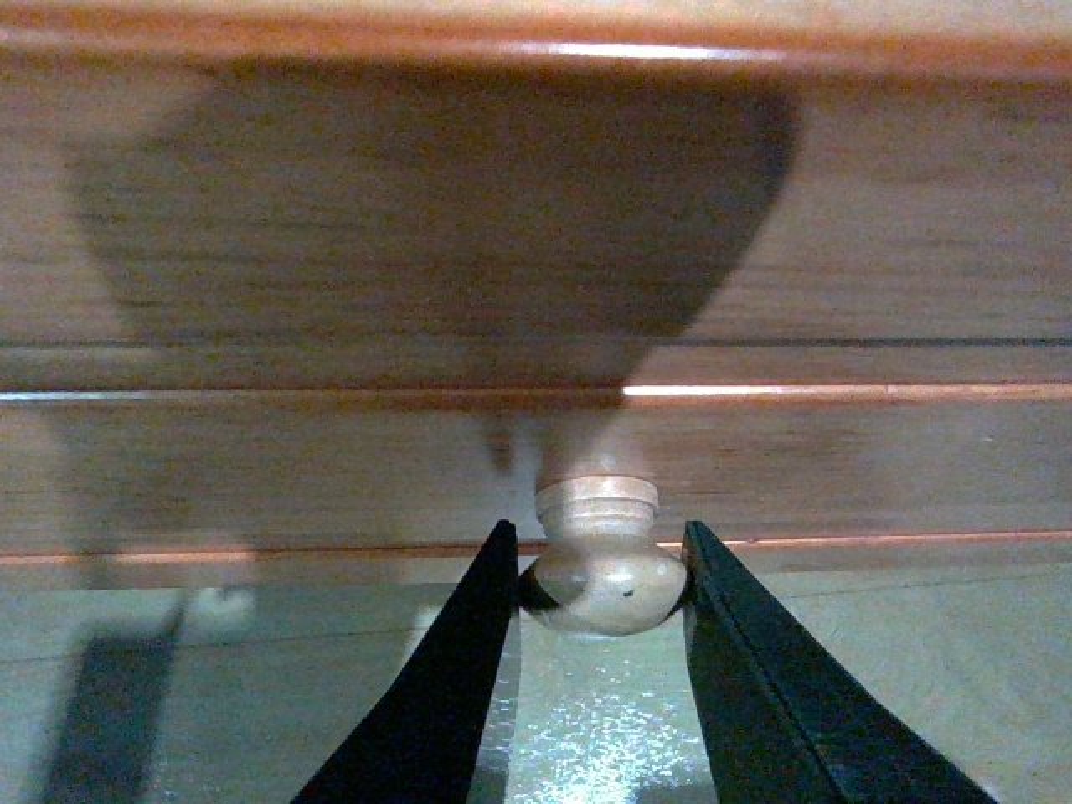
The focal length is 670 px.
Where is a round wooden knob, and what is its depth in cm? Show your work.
Pixel: (605, 578)
Endpoints: (604, 476), (604, 633)
Size in pixels = 633 - 476 = 157 px
Real size: about 2.1 cm
Distance from the camera = focal length * real size / size in pixels = 670 * 2.1 / 157 = 9.0 cm
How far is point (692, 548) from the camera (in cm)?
8.9
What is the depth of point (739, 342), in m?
0.066
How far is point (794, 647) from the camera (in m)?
0.073
